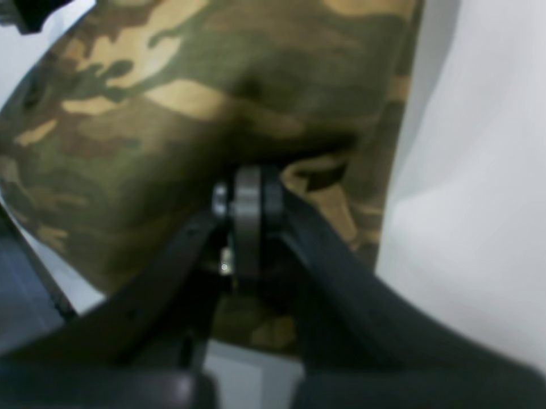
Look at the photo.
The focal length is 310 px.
Let me check the distance from the spot at 240,371 to the spot at 171,392. [centimetres] Answer in JSON.
=> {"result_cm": 11.9}
Estimate the distance from the camera to the spot at 478,33. [centimetres] Answer in JSON.
=> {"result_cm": 10.5}
what is distance between the spot at 443,135 and the spot at 257,233
[centimetres] Answer in JSON.
=> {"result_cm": 7.2}
Is it more than 7 centimetres from the camera to the spot at 505,171? Answer in JSON.
=> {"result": true}
Tell which is farther away: the spot at 456,208 or the spot at 240,371. Answer in JSON.
=> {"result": "spot at 240,371"}
Say which is nearer to the lens: the spot at 443,135 or the spot at 171,392. Answer in JSON.
=> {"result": "spot at 171,392"}
